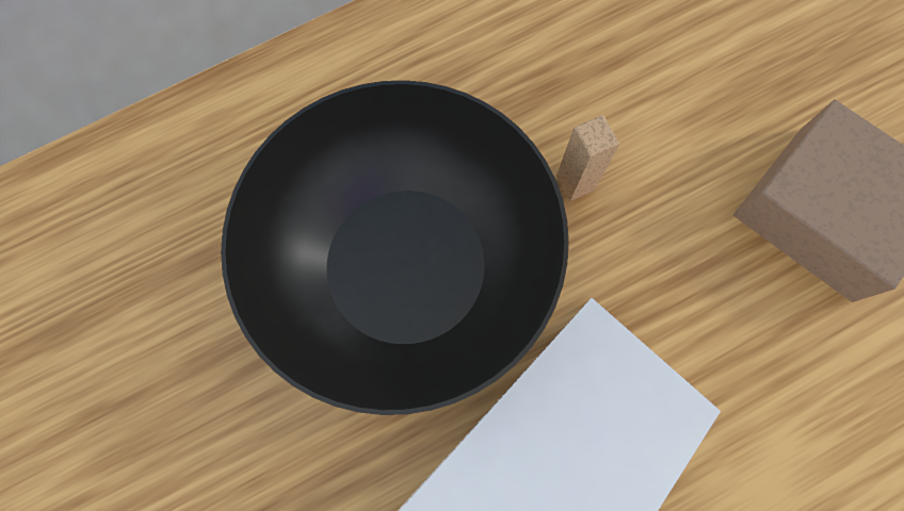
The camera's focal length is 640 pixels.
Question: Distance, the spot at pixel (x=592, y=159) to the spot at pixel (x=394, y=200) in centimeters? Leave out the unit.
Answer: 10.4

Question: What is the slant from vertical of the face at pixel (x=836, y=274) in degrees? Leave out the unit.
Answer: 0

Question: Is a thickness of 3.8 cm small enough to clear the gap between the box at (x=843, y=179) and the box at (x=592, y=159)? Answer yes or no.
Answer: yes

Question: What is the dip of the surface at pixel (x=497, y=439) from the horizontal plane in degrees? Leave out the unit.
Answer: 22

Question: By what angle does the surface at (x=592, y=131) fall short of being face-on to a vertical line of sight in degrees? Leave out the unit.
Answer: 0

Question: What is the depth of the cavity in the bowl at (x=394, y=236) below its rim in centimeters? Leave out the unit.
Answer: 5.1

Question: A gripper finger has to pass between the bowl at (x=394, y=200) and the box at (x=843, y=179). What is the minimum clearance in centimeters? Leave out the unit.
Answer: 9.4

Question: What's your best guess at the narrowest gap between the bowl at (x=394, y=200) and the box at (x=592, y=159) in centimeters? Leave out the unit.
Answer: 1.6

